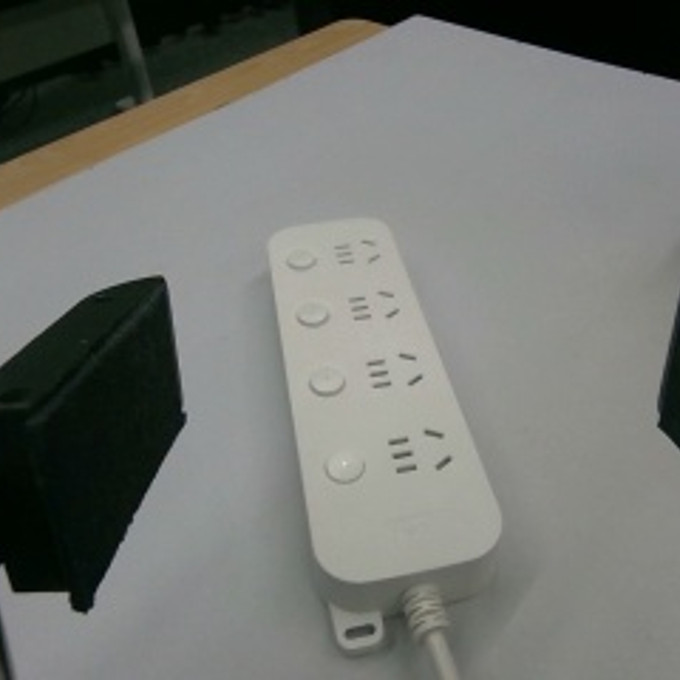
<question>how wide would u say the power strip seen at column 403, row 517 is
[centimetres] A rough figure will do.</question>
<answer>7 cm</answer>
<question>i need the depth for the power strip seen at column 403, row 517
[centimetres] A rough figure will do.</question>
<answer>22 cm</answer>
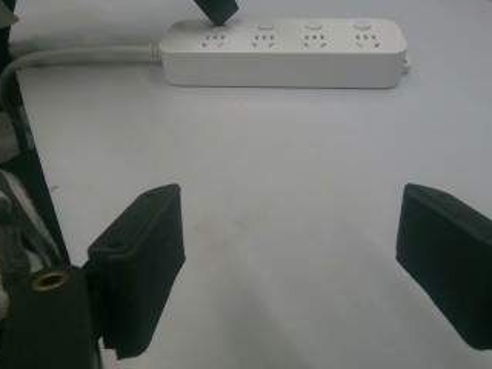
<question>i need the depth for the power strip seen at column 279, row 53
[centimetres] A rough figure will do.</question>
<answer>26 cm</answer>
